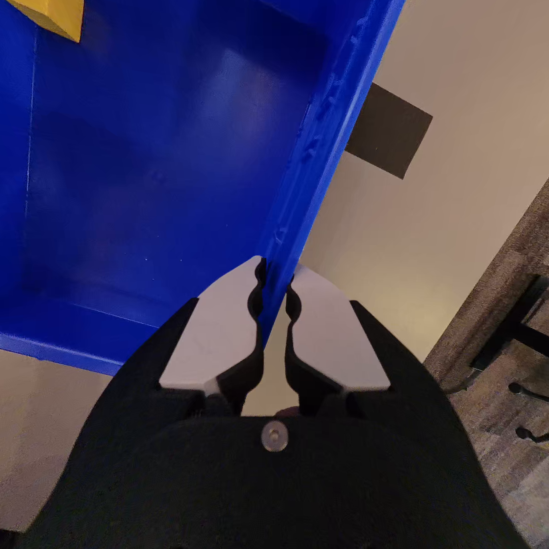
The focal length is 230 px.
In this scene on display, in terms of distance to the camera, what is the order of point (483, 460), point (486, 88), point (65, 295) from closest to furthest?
point (486, 88) < point (65, 295) < point (483, 460)

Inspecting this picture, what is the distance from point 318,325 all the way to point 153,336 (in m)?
0.057

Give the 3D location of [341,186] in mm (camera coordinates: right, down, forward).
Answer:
(56, -73, 192)

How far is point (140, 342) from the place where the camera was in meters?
0.198

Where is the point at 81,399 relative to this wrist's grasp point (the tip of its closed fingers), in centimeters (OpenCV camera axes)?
(-20.4, 14.0, 9.8)

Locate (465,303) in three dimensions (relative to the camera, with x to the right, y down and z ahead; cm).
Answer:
(95.8, 14.4, 115.3)

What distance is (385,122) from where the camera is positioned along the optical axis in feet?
0.586

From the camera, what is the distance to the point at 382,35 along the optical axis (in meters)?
0.084

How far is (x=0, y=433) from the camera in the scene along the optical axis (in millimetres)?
252

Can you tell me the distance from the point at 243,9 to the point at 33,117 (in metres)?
0.164

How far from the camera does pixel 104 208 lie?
18.7 centimetres

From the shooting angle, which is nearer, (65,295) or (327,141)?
(327,141)

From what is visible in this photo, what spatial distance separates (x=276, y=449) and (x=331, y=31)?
0.731ft

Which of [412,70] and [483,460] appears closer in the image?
[412,70]

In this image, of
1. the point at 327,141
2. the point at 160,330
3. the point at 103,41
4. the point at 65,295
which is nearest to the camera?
the point at 160,330

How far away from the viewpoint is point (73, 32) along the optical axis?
14.4 centimetres

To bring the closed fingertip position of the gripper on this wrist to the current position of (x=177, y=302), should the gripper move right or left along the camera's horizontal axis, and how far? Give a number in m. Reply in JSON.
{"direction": "left", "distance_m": 0.091}

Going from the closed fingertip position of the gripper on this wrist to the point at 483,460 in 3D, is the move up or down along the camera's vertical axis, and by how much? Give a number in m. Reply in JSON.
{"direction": "down", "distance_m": 1.268}

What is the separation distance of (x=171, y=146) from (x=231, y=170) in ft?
0.156

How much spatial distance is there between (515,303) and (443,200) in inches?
57.33

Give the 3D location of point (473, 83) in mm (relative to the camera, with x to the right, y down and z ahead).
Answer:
(149, -144, 173)

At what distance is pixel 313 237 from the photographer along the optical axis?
20.3 centimetres

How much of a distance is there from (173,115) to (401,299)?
0.823ft

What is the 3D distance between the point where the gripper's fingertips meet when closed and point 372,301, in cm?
12.9

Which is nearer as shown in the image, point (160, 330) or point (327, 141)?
point (160, 330)

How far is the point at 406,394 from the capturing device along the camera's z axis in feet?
0.204

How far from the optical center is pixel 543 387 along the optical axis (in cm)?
136.5
